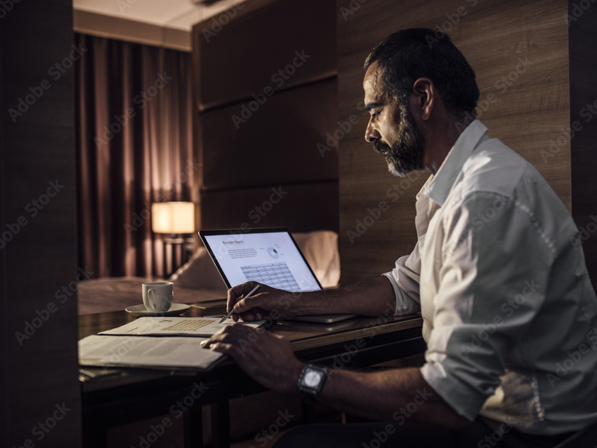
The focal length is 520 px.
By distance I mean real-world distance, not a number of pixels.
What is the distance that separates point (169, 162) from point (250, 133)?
1.97m

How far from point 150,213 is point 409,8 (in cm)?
389

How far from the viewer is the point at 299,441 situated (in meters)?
1.08

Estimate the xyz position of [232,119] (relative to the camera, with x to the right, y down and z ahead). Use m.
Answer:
(-0.49, -0.77, 3.85)

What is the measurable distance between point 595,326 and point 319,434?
59 centimetres

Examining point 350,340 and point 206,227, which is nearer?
point 350,340

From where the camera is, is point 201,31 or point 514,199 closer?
point 514,199

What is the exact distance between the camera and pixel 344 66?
2.24 metres

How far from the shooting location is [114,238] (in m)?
5.10

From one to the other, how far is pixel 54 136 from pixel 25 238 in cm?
15

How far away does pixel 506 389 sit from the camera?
929 mm

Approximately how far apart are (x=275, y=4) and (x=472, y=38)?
203 centimetres

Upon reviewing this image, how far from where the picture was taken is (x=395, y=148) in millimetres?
1276

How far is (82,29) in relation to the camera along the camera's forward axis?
488cm

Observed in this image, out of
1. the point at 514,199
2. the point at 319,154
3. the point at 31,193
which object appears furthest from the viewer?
the point at 319,154

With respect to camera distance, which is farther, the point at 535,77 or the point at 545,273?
the point at 535,77

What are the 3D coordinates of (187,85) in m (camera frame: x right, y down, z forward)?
(-1.17, -1.46, 5.53)

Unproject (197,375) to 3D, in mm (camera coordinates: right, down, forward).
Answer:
(-170, 254, 877)

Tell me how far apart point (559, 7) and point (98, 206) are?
14.4 feet

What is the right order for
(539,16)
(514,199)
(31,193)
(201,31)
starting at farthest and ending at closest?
1. (201,31)
2. (539,16)
3. (514,199)
4. (31,193)

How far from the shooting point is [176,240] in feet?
16.4

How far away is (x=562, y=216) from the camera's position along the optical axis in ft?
3.01

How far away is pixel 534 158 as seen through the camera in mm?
1542
